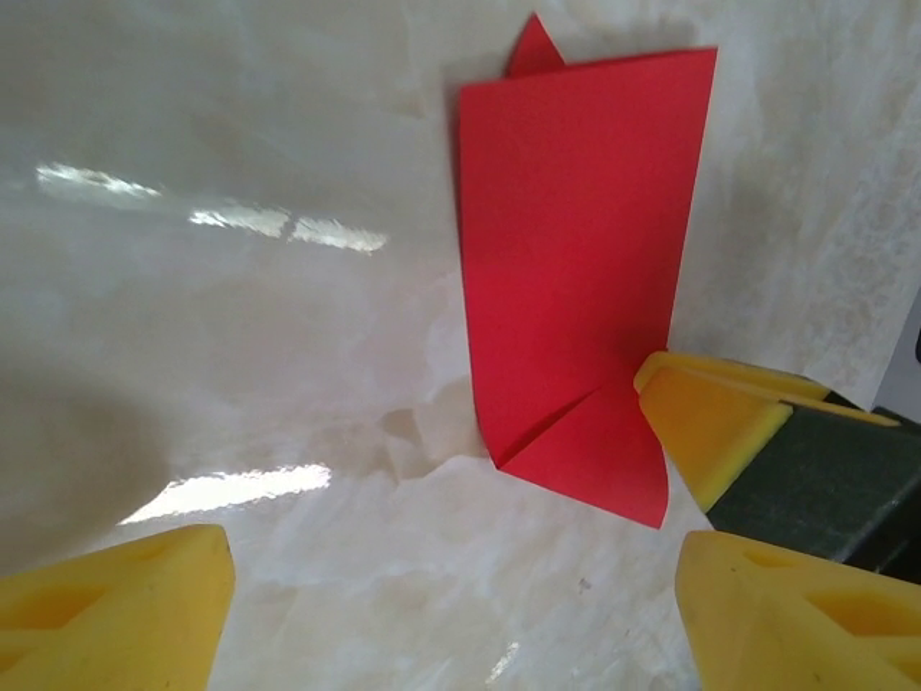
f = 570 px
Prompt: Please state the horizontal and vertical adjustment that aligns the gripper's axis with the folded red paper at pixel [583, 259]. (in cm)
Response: right: 3.5 centimeters, up: 2.5 centimeters

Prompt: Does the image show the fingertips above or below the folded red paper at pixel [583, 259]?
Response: below

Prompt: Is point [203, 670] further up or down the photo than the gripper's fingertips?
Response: down

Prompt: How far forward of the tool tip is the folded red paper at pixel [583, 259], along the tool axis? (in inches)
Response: 3.3 inches

